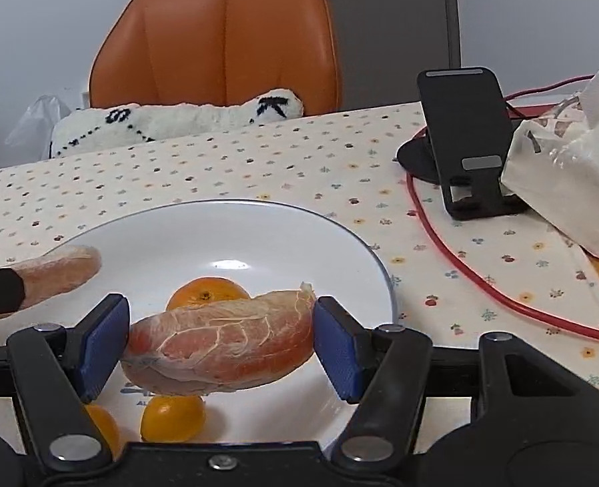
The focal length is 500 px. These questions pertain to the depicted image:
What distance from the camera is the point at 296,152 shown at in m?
0.436

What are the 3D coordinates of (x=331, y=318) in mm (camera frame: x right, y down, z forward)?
(8, 19, 123)

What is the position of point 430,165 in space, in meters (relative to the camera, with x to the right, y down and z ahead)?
(0.103, -0.059, 0.376)

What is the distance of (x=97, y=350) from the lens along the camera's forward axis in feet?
0.327

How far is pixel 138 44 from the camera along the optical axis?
791mm

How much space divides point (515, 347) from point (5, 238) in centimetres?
39.9

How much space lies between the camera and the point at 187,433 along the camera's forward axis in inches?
7.31

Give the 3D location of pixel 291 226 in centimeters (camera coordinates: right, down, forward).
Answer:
(-0.4, -0.9, 27.1)

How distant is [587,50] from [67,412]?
3.738ft

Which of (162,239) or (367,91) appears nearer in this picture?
(162,239)

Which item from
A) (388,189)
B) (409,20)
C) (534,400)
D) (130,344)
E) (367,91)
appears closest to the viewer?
(534,400)

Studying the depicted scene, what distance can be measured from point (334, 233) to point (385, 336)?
0.153 metres

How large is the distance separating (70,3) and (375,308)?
5.607 ft

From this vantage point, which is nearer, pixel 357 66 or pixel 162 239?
pixel 162 239

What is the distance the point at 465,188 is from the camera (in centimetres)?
32.2

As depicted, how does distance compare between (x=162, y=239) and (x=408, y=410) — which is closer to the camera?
(x=408, y=410)

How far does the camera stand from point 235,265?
281 millimetres

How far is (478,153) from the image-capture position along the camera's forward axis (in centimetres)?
32.6

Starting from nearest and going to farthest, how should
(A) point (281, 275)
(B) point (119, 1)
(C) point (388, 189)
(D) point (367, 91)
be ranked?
1. (A) point (281, 275)
2. (C) point (388, 189)
3. (B) point (119, 1)
4. (D) point (367, 91)

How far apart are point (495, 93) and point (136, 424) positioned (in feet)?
1.047

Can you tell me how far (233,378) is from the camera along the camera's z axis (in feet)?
0.412

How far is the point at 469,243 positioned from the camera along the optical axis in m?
0.294

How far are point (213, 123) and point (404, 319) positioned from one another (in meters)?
0.550
